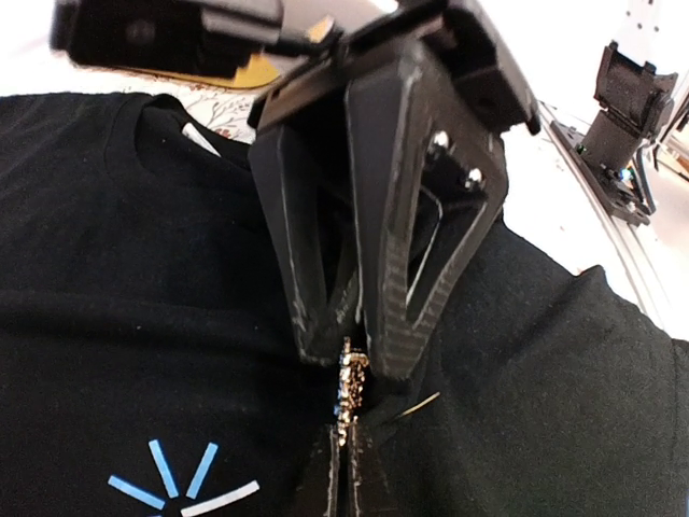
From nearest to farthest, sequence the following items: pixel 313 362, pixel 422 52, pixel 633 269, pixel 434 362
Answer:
pixel 422 52 < pixel 313 362 < pixel 434 362 < pixel 633 269

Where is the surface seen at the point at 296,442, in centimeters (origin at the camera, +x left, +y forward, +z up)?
(1.5, 11.1, -6.3)

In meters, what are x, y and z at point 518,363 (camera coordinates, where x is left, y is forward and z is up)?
(-0.081, 0.150, -0.050)

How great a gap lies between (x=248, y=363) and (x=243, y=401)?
1.4 cm

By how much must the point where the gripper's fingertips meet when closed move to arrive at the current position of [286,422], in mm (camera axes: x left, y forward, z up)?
(19, 22, -6)

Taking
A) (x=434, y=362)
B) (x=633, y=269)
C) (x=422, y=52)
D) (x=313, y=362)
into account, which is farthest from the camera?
(x=633, y=269)

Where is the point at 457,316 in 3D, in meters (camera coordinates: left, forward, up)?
(-0.053, 0.162, -0.029)

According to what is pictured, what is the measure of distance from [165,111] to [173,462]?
21.3 centimetres

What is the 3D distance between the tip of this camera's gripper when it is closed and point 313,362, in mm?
25

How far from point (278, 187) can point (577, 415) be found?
0.163 metres

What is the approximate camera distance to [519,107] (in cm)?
9.7

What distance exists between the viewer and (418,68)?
79 mm

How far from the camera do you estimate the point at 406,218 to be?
8.6 cm

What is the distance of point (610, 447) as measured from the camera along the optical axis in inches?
4.91

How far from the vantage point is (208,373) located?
0.121m

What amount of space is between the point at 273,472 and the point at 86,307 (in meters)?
0.093

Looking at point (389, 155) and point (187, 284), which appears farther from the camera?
point (187, 284)

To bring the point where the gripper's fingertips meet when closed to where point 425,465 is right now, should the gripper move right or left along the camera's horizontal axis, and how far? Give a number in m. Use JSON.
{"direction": "right", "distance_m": 0.029}

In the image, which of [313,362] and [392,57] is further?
[313,362]

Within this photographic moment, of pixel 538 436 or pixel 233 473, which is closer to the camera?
pixel 233 473

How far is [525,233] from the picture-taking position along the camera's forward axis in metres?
0.229

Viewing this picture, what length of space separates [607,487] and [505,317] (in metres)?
0.100

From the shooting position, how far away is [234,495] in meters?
0.095

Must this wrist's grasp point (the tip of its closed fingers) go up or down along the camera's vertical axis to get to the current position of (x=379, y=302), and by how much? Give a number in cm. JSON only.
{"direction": "up", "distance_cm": 4.0}

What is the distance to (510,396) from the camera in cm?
13.7

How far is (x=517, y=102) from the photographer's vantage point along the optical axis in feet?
0.315

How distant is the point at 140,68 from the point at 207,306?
9.2 centimetres
